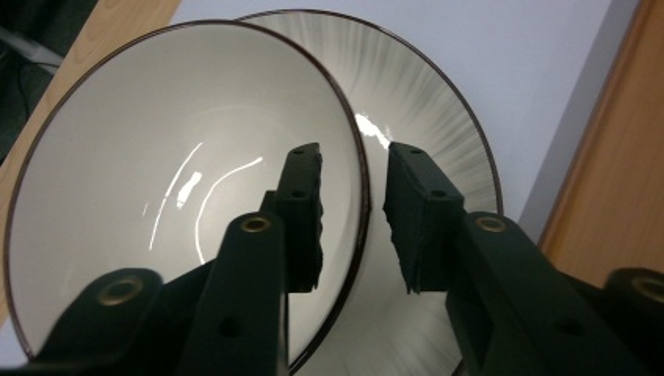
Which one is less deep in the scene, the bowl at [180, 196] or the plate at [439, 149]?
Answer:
The plate.
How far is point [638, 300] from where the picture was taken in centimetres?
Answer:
Roughly 5.6 cm.
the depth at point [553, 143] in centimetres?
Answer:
Roughly 14.1 cm.
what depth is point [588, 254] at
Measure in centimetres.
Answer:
Roughly 12.8 cm.
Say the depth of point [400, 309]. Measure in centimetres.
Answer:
Roughly 13.4 cm.
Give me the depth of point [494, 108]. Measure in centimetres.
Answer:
Roughly 14.9 cm.
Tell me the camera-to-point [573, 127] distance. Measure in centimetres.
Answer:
Roughly 14.0 cm.
